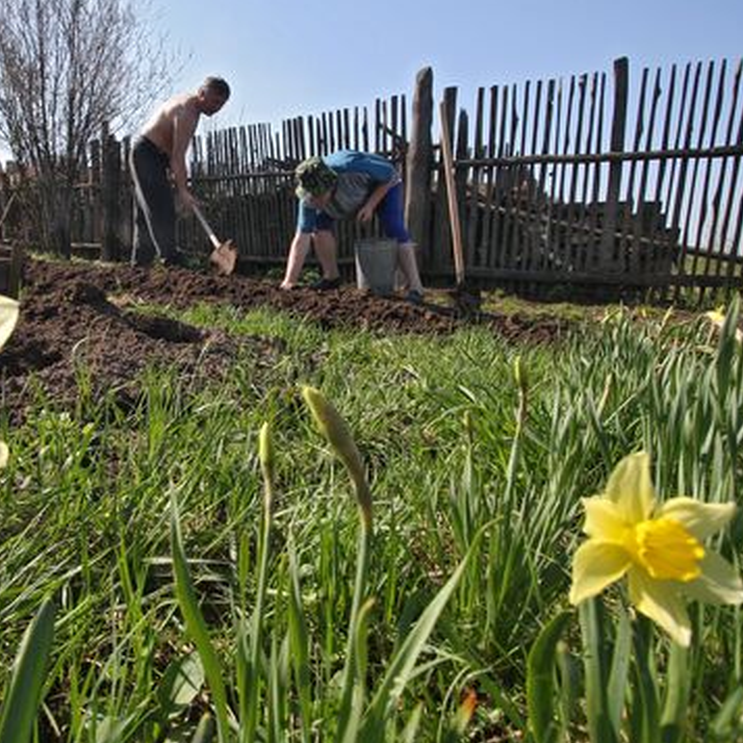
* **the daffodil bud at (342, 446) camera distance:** 10.0in
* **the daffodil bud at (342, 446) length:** 1.8in
